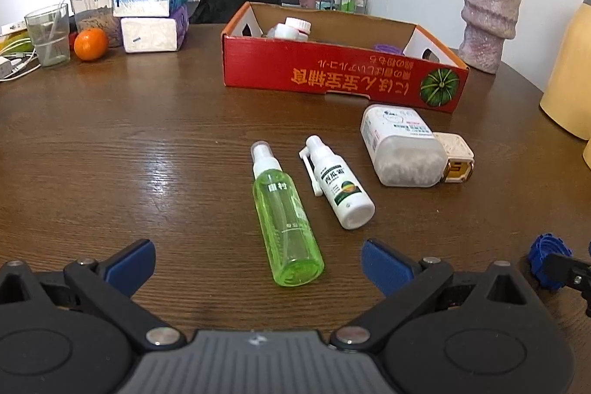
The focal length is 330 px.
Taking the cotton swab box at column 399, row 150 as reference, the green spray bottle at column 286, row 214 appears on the left side in the photo.
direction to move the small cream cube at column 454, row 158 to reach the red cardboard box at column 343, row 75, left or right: left
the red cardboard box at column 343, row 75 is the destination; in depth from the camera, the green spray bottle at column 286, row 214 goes farther
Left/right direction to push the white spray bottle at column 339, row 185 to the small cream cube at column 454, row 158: right.
